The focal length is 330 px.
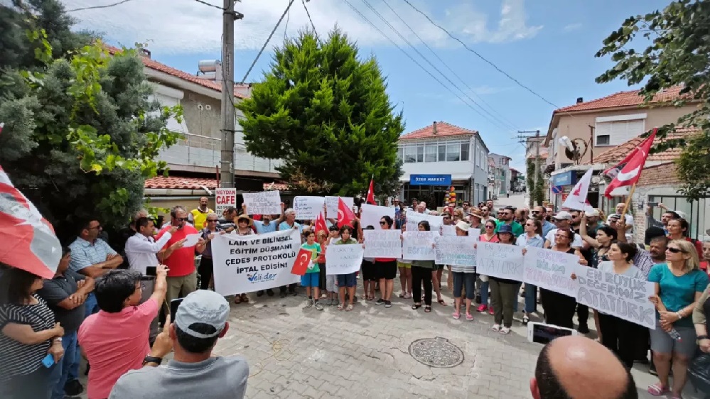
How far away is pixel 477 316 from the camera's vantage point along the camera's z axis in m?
6.08

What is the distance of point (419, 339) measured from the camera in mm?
5102

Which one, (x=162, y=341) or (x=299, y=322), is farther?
(x=299, y=322)

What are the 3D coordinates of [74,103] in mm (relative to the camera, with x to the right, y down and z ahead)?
(-3315, -1140, 3906)

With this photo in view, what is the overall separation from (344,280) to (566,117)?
21.8 m

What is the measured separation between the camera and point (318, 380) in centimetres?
400

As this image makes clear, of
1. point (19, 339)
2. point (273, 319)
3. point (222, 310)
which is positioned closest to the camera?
point (222, 310)

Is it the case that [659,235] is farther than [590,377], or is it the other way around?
[659,235]

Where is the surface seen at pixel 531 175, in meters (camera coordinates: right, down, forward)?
(21.55, -2.91, 40.34)

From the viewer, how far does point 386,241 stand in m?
6.61

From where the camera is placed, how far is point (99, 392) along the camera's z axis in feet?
7.70

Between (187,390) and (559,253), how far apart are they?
16.7 feet

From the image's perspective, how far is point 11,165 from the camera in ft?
11.7

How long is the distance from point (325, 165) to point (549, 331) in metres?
10.7

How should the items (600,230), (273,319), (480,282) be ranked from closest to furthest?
(600,230), (273,319), (480,282)

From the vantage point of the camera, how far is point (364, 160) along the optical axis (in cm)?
1223

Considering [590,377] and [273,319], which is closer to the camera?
[590,377]

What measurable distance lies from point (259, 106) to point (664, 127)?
10683 mm

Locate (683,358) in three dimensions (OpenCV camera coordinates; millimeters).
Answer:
(3543, 1714, 3561)

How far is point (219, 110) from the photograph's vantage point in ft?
51.8

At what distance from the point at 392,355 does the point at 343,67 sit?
1061 cm

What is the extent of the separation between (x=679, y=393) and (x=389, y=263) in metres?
4.23

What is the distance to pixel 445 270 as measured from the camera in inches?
386
